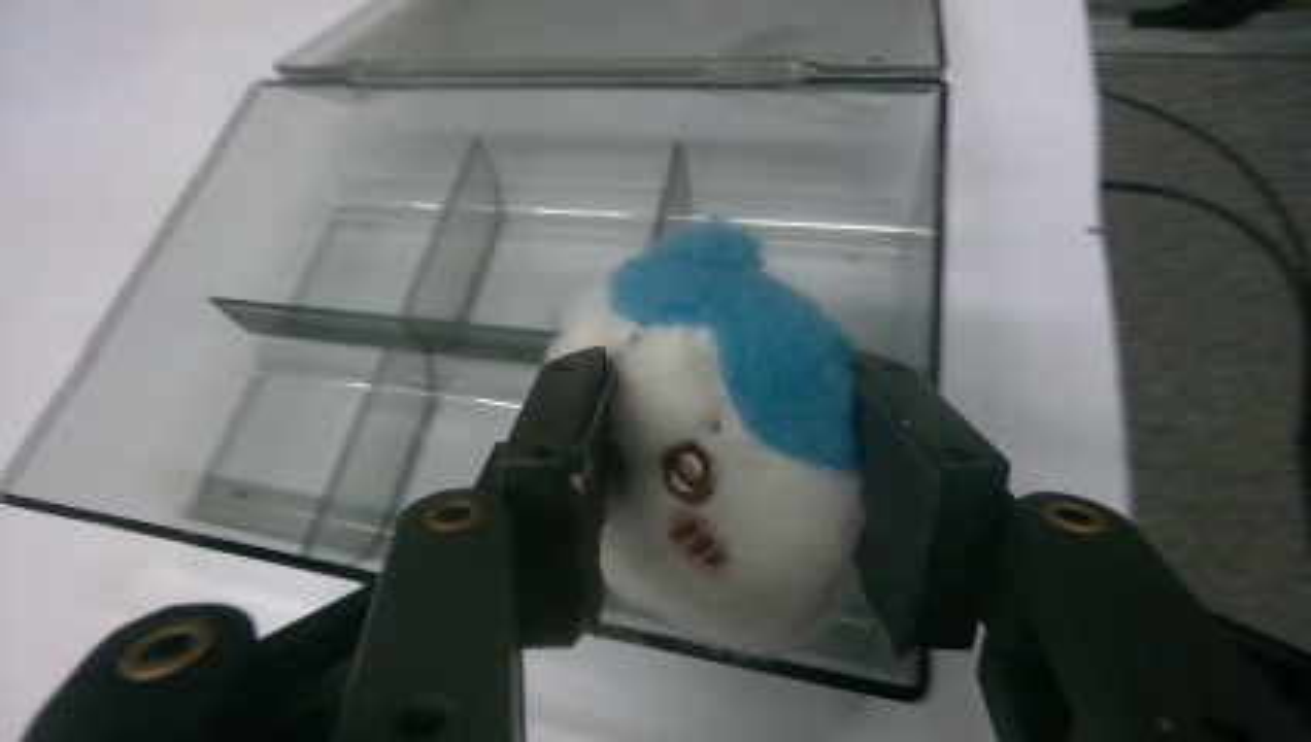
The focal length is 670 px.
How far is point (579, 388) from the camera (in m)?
0.087
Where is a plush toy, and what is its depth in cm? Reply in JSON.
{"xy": [734, 493], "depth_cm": 9.0}
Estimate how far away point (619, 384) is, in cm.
9.4
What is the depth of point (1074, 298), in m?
0.165
